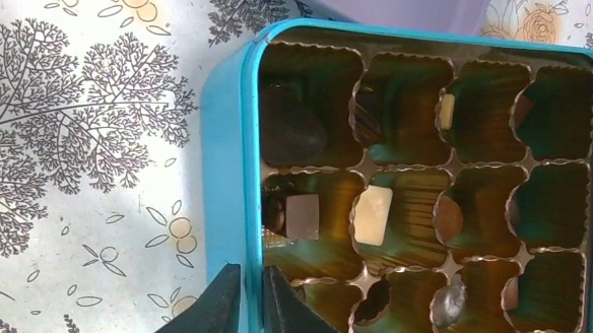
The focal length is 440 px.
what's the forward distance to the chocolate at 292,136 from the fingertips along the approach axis The remaining forward travel before the fingers are even with the chocolate at 292,136 is 53 millimetres.
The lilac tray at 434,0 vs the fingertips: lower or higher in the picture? The lilac tray at 434,0 is higher in the picture.
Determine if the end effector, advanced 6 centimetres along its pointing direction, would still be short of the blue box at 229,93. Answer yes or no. No
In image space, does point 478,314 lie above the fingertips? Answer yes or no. No.
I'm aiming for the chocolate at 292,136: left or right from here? Relative to my fingers, the chocolate at 292,136 is on my right.
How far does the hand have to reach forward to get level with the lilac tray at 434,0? Looking down the gripper's axis, the fingertips are behind the lilac tray at 434,0 by 145 millimetres.
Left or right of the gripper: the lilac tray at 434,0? To grasp the lilac tray at 434,0, the jaws have to slide right.
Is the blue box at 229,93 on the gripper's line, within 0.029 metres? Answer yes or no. No
